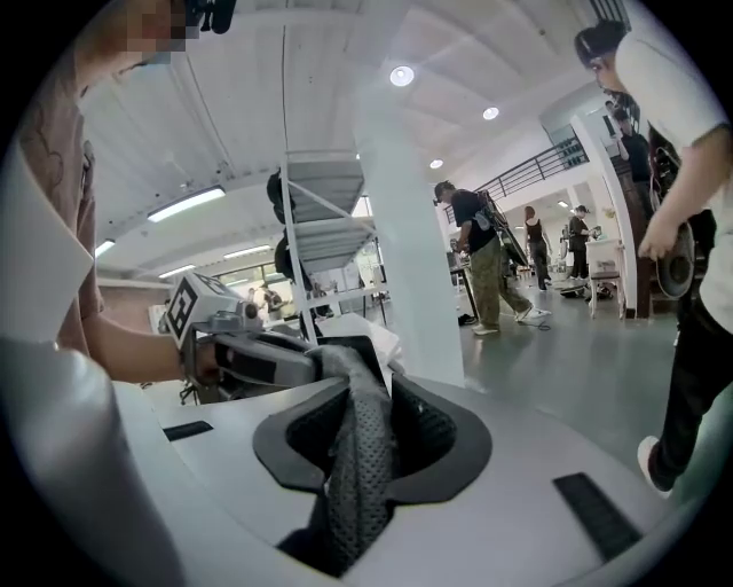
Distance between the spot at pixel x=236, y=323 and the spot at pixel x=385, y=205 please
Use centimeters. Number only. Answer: 76.1
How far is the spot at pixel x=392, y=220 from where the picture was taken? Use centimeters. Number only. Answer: 73.2
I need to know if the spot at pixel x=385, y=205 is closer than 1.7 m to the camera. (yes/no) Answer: Yes
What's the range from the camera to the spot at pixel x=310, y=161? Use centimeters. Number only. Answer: 84.0
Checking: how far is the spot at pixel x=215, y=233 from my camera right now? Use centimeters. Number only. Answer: 295.4
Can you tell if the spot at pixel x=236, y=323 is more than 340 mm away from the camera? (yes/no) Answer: No
